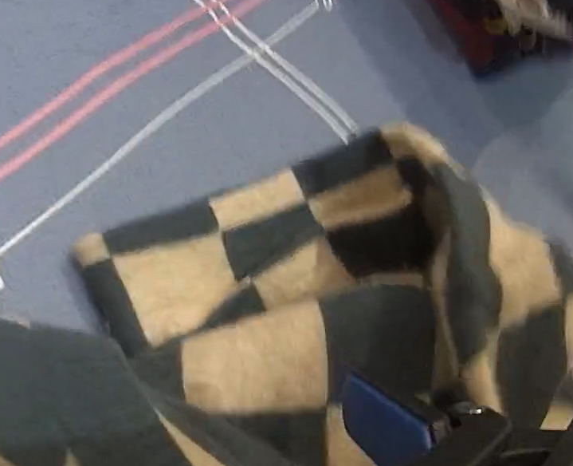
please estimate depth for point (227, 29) I'd estimate 32.2 cm.
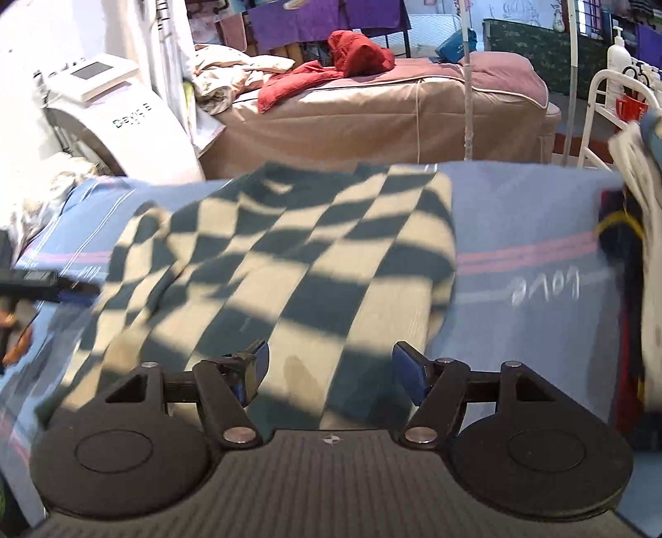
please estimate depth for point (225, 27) I'd estimate 155.9 cm.
